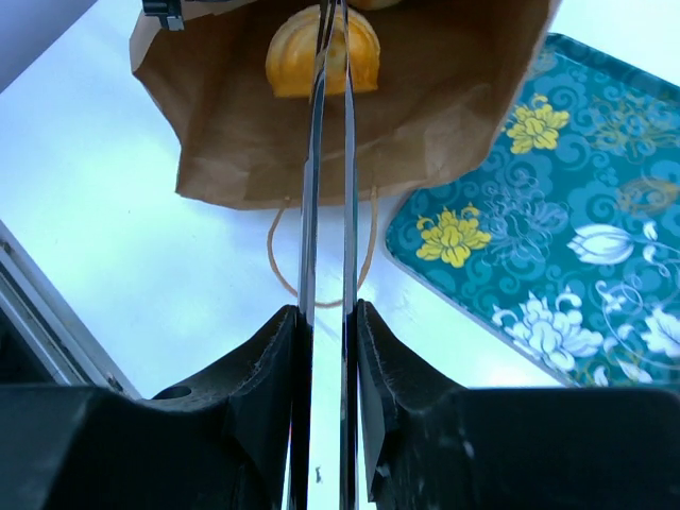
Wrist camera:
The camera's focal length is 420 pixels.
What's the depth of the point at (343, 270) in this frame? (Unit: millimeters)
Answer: 373 millimeters
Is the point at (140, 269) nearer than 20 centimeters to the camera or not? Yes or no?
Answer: no
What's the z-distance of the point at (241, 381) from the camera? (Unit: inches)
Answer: 3.2 inches
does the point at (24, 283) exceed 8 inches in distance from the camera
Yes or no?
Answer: yes
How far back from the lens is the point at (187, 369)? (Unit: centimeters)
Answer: 37.9 centimeters
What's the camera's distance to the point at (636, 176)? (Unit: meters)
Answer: 0.354 meters
